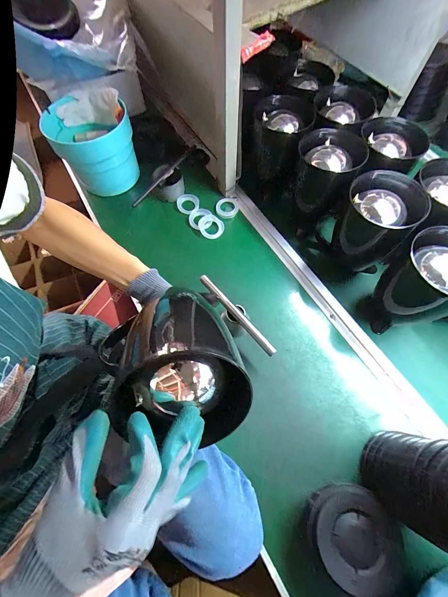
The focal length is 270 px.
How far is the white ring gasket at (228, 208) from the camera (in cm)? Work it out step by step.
Opposite edges: (215, 208), (239, 208)
Real size ≈ 6.1 cm
Apparent size = 239 − 215 = 24 px
Distance = focal length × real size ÷ apparent size = 270 × 6.1 ÷ 24 = 68.6 cm
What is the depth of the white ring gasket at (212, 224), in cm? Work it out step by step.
Opposite edges: (197, 226), (224, 226)
Real size ≈ 6.4 cm
Apparent size = 224 − 197 = 27 px
Distance = focal length × real size ÷ apparent size = 270 × 6.4 ÷ 27 = 64.0 cm
